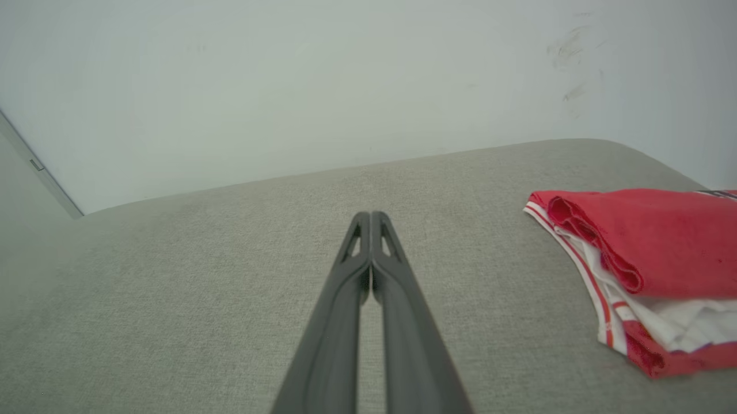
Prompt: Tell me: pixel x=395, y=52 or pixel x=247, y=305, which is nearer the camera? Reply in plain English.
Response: For pixel x=395, y=52 versus pixel x=247, y=305, closer to the camera is pixel x=247, y=305.

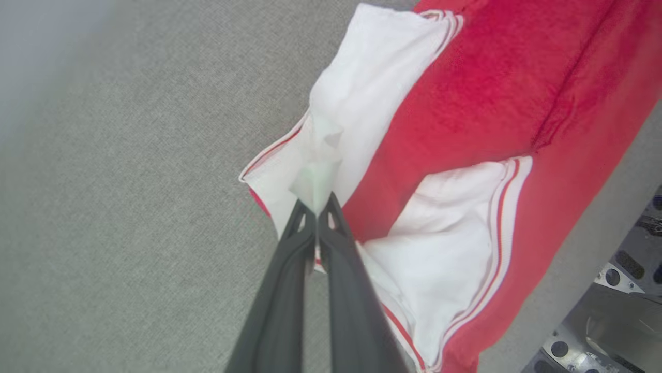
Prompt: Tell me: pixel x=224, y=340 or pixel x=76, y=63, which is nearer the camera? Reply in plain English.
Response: For pixel x=224, y=340 versus pixel x=76, y=63, closer to the camera is pixel x=224, y=340.

